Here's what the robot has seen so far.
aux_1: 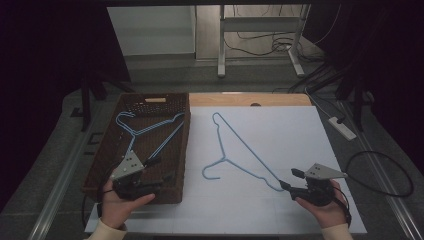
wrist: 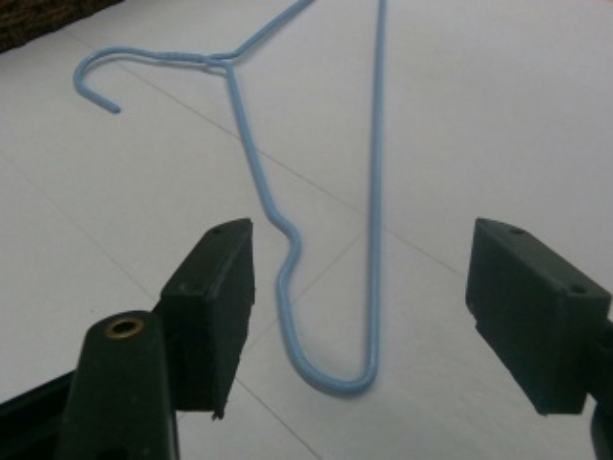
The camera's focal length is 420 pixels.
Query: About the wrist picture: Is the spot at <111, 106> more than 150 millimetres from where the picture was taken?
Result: Yes
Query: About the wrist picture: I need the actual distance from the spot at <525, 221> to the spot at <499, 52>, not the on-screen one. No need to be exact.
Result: 147 millimetres
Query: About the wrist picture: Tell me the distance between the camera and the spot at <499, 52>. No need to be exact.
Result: 277 millimetres
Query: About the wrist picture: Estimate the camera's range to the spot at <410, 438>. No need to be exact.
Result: 140 millimetres
